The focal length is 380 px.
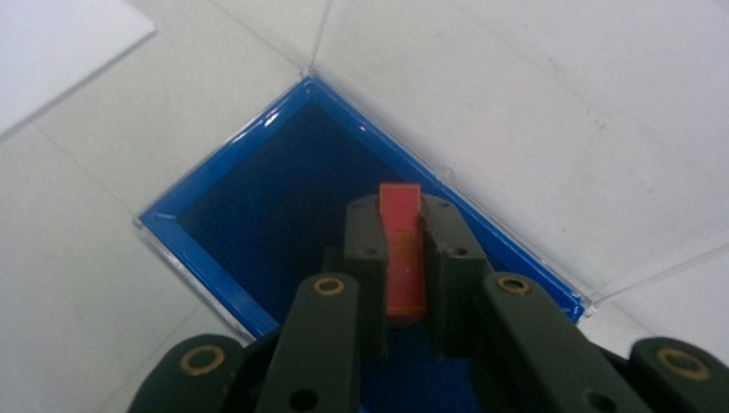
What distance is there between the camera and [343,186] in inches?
5.31

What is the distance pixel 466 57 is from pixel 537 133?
4.9 cm

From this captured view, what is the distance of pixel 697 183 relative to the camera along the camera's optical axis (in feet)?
0.549

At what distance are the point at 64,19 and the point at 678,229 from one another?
0.284 m

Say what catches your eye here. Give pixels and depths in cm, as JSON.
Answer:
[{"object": "blue box", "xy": [260, 202], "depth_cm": 13.0}]

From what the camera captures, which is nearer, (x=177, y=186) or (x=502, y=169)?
(x=177, y=186)

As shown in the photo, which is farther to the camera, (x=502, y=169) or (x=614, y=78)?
(x=614, y=78)

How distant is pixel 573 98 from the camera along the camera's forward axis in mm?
175

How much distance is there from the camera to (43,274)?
132 millimetres

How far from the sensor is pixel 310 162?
0.449 feet

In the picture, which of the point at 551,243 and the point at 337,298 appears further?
the point at 551,243

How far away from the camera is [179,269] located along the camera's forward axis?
12.5 cm

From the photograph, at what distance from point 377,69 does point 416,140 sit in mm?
39

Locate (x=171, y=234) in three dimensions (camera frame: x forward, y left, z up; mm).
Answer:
(123, 64, -10)

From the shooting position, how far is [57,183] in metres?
0.142

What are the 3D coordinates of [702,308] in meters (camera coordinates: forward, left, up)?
(0.149, -0.136, -0.041)

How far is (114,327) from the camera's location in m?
0.128

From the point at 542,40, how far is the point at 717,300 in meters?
0.137
